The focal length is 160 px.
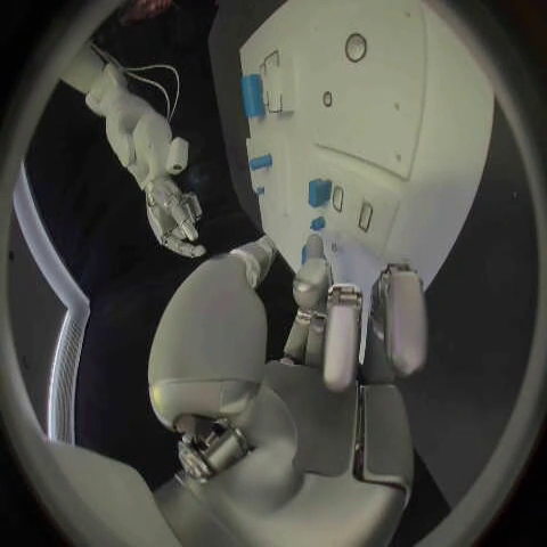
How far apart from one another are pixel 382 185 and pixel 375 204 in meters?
0.017

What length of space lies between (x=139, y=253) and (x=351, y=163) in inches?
62.60

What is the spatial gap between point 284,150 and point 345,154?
0.113 metres

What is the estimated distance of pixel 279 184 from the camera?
25.3 cm

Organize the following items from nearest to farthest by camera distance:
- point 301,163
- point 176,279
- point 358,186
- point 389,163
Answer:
point 389,163 → point 358,186 → point 301,163 → point 176,279

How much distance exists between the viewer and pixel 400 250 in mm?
115

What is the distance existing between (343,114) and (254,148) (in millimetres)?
224

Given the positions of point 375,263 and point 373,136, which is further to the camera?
point 375,263

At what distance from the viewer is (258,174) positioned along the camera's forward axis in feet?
1.018

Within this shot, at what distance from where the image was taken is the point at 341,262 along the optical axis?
199 millimetres

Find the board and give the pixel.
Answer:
[456, 127]

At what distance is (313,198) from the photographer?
0.160 meters

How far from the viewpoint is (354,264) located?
17.7cm

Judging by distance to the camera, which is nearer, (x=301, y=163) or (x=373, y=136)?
(x=373, y=136)

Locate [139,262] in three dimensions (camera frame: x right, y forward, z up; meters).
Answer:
(-1.204, 1.043, 0.077)

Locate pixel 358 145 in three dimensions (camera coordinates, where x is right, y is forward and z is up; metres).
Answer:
(0.073, 0.108, 0.092)

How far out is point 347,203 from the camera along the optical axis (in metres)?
0.149

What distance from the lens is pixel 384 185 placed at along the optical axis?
0.106m
